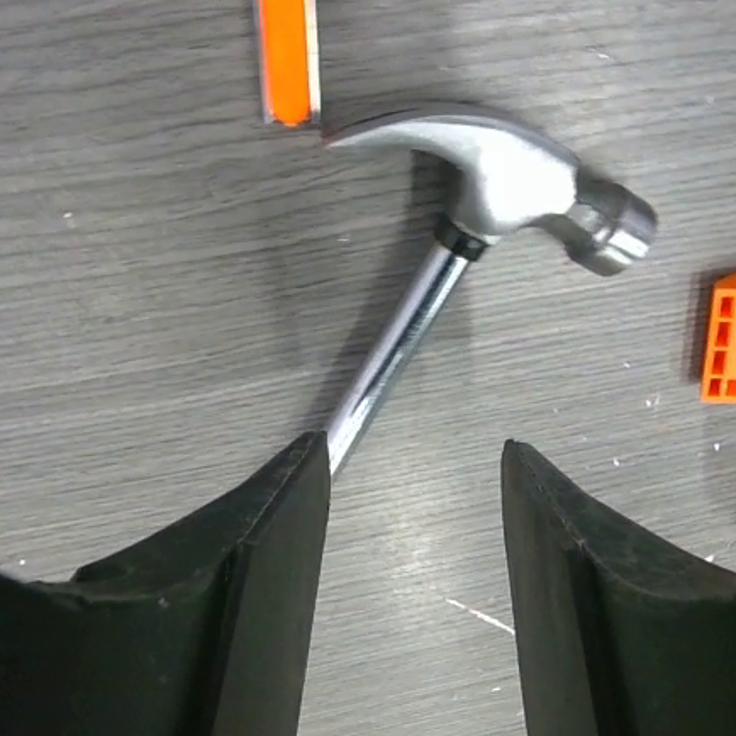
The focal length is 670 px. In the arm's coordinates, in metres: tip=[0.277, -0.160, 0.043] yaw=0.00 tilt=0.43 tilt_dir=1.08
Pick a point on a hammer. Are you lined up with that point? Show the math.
Hammer: pixel (521, 182)
Where the gripper would land: (394, 394)
Error right in the picture: about 0.026 m
Error up in the picture: about 0.055 m
Picture right, in the arm's axes = (cos(yaw), sin(yaw)) = (cos(0.00), sin(0.00)) = (1.000, 0.000)
Picture up, in the arm's axes = (-sin(yaw), cos(yaw)) = (0.000, 1.000)
Move = error right * picture right + error up * picture up = 0.026 * (1.000, 0.000) + 0.055 * (0.000, 1.000) = (0.026, 0.055) m
New position = tip + move = (0.277, -0.160) + (0.026, 0.055) = (0.303, -0.105) m
Length of the move = sqrt(0.026^2 + 0.055^2) = 0.061 m
Lined up (within 0.02 m)? 0.061 >= 0.02, so no
